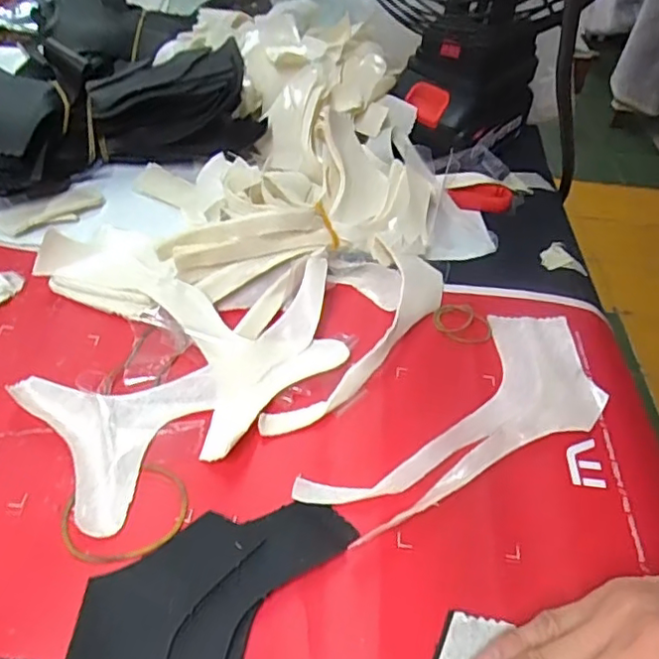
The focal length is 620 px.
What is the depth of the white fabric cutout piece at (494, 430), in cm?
30.5
